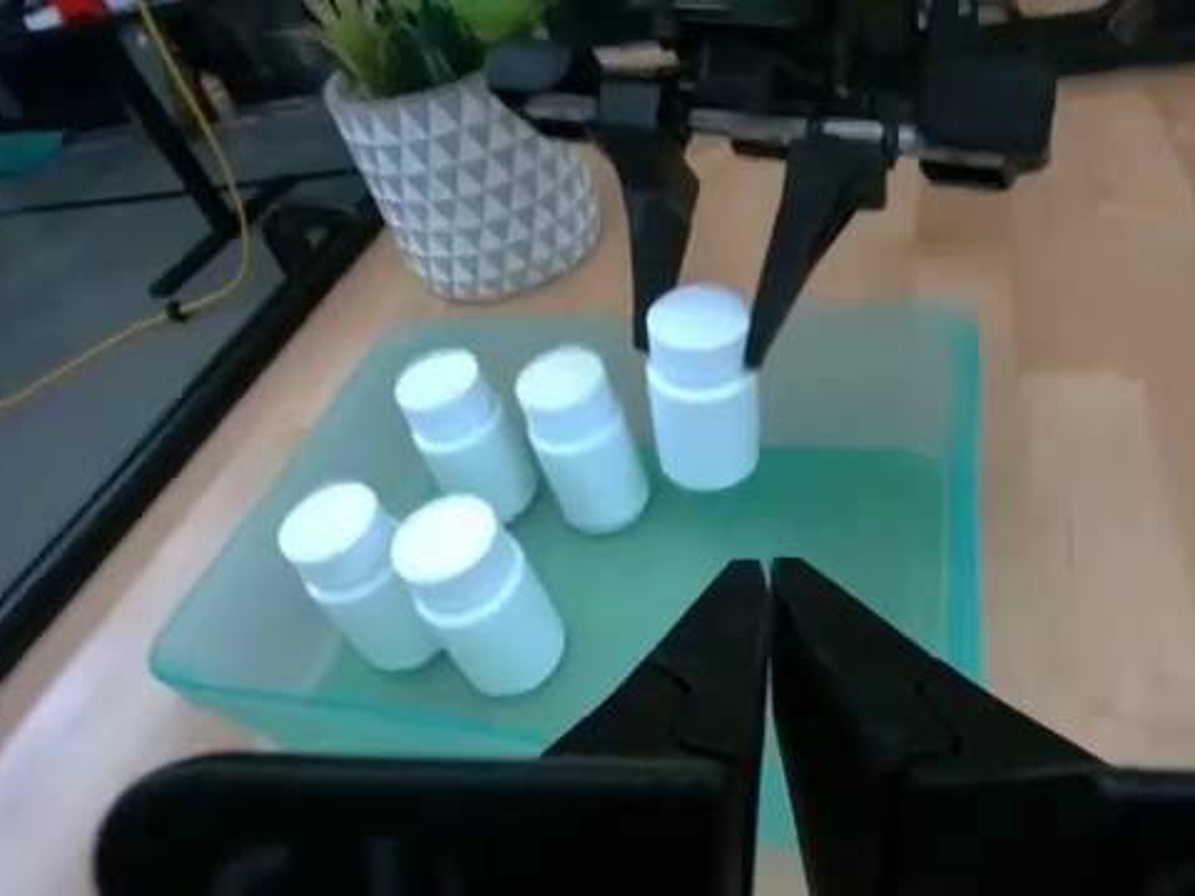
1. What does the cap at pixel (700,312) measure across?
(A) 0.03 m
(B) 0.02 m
(A)
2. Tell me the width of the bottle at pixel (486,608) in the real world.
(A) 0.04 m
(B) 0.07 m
(A)
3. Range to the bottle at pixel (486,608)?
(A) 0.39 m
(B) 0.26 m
(B)
